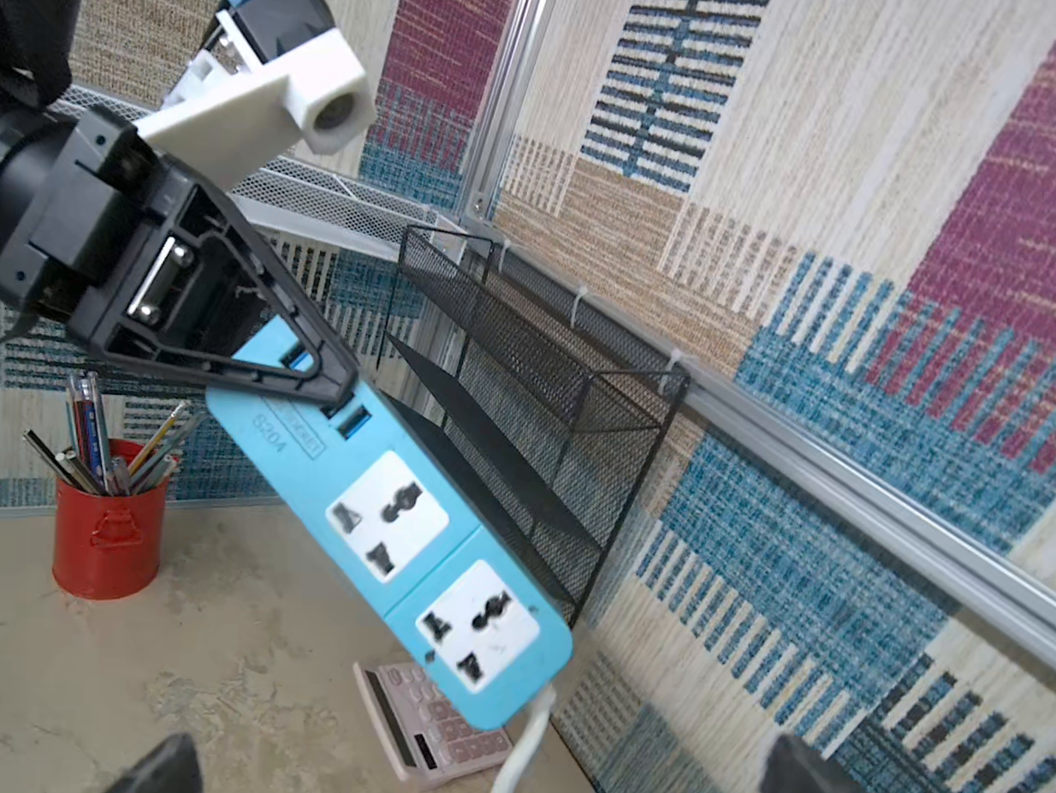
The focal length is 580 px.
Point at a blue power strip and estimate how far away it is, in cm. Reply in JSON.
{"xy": [427, 545], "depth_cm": 20.8}
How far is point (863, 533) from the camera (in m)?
0.424
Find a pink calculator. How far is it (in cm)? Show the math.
Pixel: (446, 734)
Edge pixels: (357, 684), (476, 773)
Size in the image = sqrt((476 - 357)**2 + (773 - 684)**2) = 149 px
Real size ~ 13.5 cm
Distance = focal length * real size / size in the image = 580 * 13.5 / 149 = 52.6 cm
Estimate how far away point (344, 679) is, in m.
0.589
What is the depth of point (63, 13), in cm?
21.5
